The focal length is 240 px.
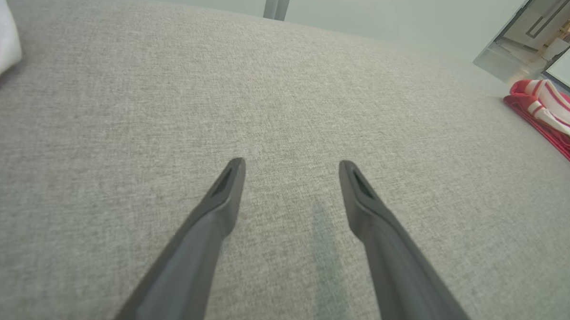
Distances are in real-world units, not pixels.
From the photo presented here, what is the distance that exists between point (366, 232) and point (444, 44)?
3.379 ft

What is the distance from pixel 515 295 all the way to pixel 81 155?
229mm

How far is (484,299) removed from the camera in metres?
0.115

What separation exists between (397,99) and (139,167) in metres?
0.212

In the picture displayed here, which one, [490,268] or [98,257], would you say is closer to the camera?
[98,257]

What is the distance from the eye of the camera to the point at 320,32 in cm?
30.2

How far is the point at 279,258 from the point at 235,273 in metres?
0.019

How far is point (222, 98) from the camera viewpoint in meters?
0.145

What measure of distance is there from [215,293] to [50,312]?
0.050 meters

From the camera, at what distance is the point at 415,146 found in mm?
174

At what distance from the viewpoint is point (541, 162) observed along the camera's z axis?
23.3 cm

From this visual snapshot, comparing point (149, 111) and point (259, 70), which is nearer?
point (149, 111)

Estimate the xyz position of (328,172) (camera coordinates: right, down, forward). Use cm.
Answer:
(2.4, 0.7, 13.1)

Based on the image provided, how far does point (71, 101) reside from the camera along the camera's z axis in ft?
0.365

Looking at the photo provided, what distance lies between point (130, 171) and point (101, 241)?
30mm

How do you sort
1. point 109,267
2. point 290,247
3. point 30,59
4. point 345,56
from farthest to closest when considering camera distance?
point 345,56
point 30,59
point 290,247
point 109,267

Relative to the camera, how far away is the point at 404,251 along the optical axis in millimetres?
64

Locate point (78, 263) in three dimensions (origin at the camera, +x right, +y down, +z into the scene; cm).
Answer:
(-6.9, 3.5, 7.5)

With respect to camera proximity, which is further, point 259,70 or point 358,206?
point 259,70

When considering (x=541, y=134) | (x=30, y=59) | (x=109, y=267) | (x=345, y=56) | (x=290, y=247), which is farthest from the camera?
(x=541, y=134)

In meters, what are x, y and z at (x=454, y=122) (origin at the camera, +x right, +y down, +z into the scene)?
(0.163, -0.036, 0.221)

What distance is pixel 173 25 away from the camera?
193 mm

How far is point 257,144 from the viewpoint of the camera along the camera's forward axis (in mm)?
129
